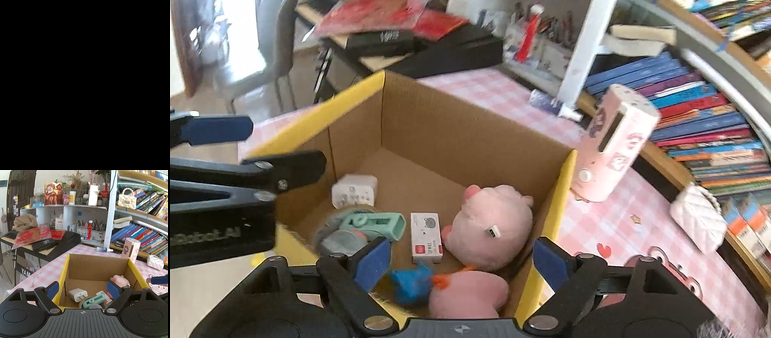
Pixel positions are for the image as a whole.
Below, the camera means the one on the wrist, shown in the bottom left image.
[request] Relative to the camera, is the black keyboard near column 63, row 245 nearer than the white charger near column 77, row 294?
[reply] No
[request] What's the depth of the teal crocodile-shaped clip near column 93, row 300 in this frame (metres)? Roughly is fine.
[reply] 0.24 metres
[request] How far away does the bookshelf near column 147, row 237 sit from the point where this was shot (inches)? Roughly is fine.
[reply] 24 inches
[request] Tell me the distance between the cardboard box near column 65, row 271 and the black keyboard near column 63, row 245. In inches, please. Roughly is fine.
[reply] 15 inches
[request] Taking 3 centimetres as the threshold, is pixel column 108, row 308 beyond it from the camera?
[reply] Yes
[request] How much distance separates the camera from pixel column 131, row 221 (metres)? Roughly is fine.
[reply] 0.64 metres
